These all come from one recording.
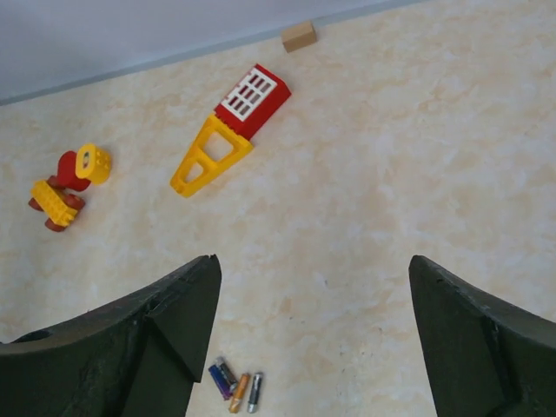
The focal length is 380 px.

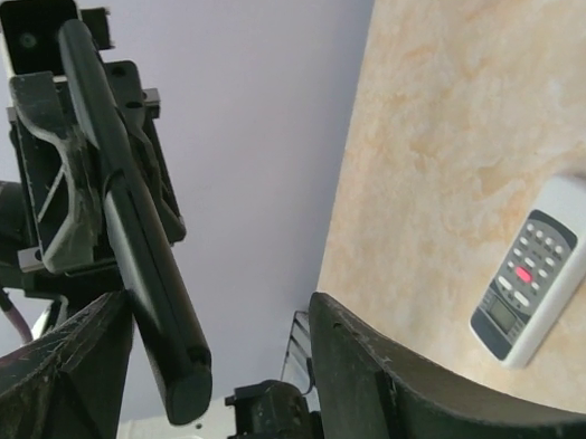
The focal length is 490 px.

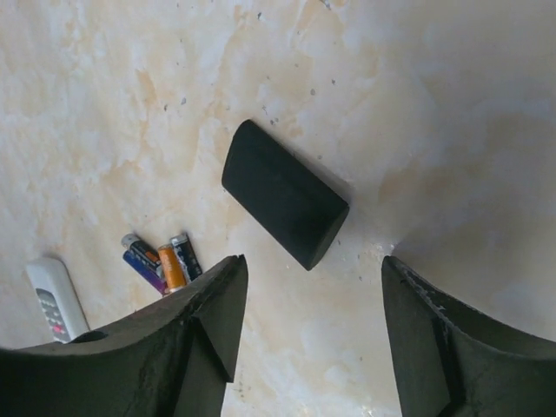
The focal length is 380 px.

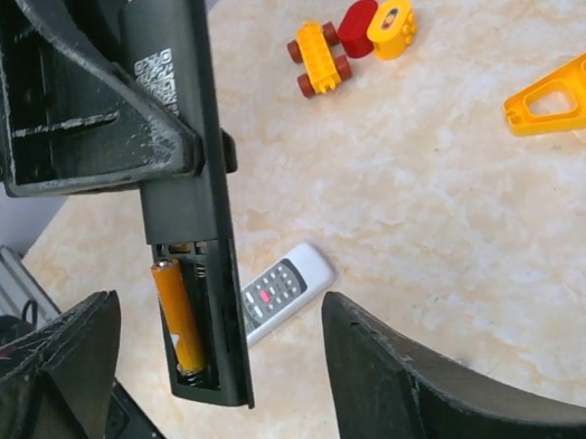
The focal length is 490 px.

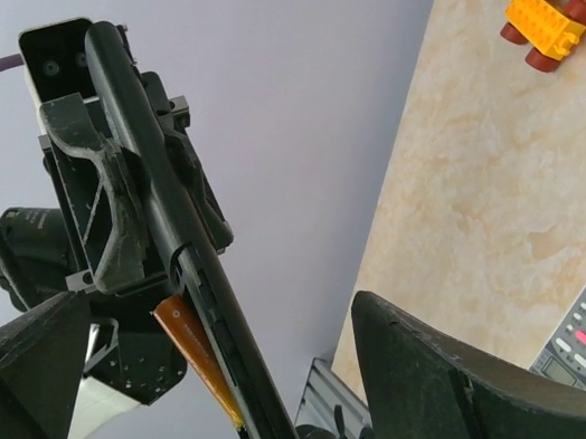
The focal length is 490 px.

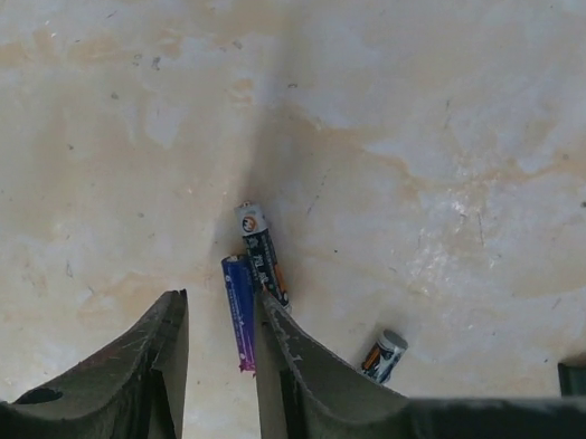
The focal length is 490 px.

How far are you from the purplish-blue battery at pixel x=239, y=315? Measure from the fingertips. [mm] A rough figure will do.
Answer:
Around 27 mm
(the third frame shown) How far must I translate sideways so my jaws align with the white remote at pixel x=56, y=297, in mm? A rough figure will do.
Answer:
Left: 238 mm
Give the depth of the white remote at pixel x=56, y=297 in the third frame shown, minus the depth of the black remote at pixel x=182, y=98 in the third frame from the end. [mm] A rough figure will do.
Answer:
176 mm
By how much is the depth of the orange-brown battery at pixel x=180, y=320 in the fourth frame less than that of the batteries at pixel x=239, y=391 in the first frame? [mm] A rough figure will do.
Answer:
264 mm
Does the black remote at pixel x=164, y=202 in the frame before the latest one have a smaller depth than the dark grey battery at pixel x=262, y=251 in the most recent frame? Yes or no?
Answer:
Yes
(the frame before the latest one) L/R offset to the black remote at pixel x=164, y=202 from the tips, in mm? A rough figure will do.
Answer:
Left: 15 mm
